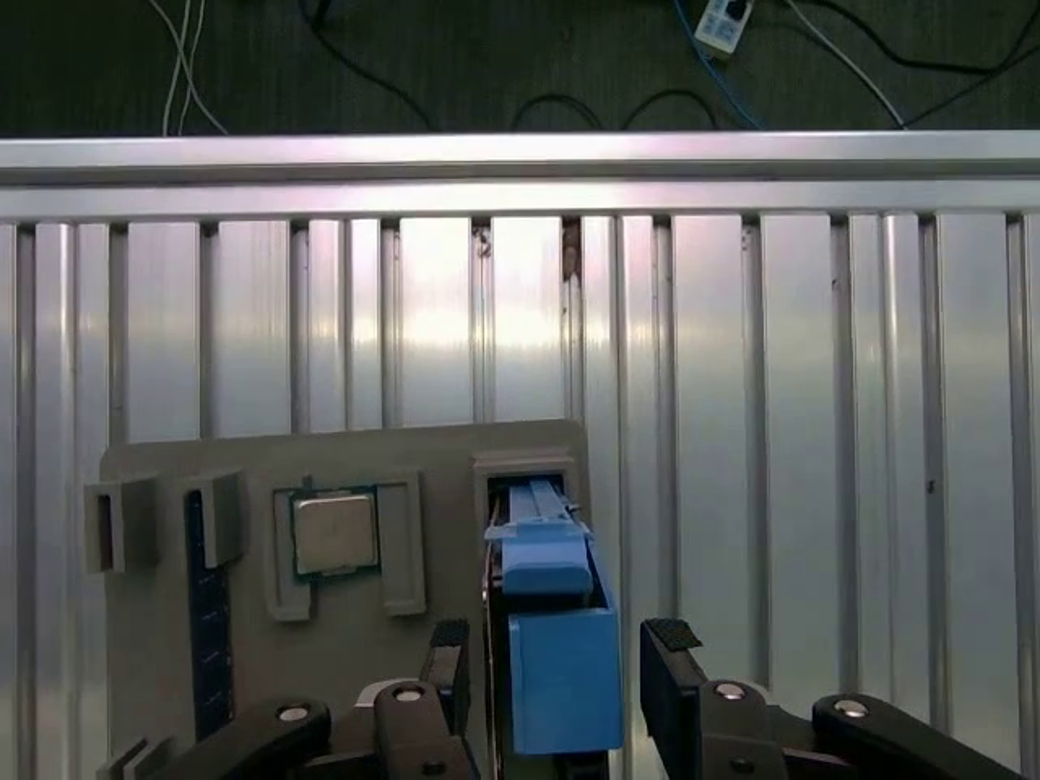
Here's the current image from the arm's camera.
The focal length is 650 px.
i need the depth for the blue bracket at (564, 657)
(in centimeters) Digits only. 12.1
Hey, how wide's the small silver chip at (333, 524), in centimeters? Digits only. 3.2
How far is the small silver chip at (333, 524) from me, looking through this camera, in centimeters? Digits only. 26.1
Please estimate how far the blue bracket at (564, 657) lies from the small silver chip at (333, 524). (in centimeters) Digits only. 16.3
